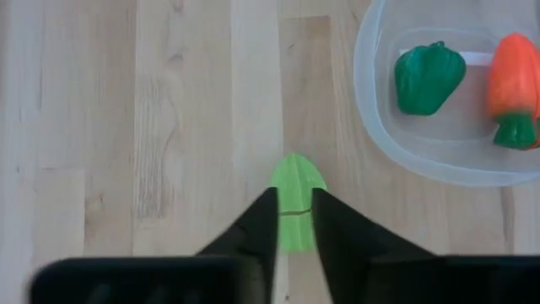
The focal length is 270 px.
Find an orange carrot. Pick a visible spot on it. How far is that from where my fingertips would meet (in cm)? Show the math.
Where the fingertips would meet: at (297, 202), depth ≈ 11.0 cm
Orange carrot: at (515, 80), depth ≈ 20.9 cm
Ahead = object depth − fingertip depth = 20.9 − 11.0 = 9.9 cm
Right of the fingertips ≈ 17.8 cm
Down from the fingertips ≈ -7.6 cm
Total distance = √(ahead² + right² + down²) = √(9.9² + 17.8² + (-7.6)²) = 21.7 cm
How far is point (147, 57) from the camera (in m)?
0.263
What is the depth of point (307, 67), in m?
0.254
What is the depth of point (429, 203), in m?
0.237
